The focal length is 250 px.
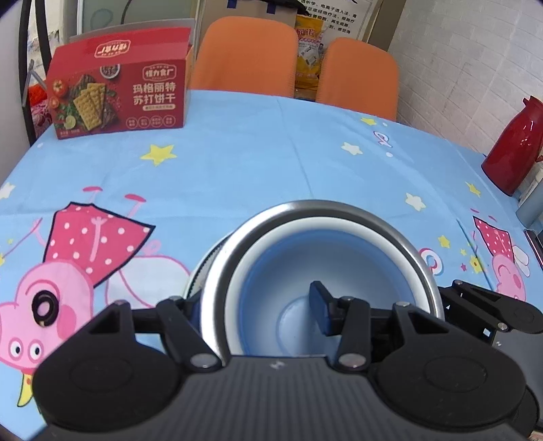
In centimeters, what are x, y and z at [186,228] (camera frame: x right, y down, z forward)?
(-8.8, 0.2, 22.9)

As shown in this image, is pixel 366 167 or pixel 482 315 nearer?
pixel 482 315

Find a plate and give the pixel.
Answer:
[195,275]

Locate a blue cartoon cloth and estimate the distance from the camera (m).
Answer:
(271, 163), 0.323 m

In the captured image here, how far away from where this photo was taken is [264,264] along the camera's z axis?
13.5cm

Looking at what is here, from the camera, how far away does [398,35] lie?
100.3 cm

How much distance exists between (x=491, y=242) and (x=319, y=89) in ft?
2.633

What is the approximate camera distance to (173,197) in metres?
0.250

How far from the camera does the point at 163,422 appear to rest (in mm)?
35

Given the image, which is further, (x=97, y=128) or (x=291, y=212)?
(x=97, y=128)

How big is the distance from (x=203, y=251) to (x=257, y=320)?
102mm

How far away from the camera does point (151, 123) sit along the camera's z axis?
0.319 meters

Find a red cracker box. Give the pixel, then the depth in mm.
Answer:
(118, 95), 268 mm

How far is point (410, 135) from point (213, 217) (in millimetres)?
513

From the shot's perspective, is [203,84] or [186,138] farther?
[203,84]

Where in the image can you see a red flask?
(512, 145)

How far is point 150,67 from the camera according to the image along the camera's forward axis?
0.838 ft

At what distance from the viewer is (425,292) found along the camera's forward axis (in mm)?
133

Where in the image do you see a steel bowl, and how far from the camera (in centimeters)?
(421, 257), 14.5 centimeters

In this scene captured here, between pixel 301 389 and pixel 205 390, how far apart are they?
2.2 cm

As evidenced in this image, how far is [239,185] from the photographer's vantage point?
0.282 m

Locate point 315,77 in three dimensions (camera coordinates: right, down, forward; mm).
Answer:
(181, -772, 1145)
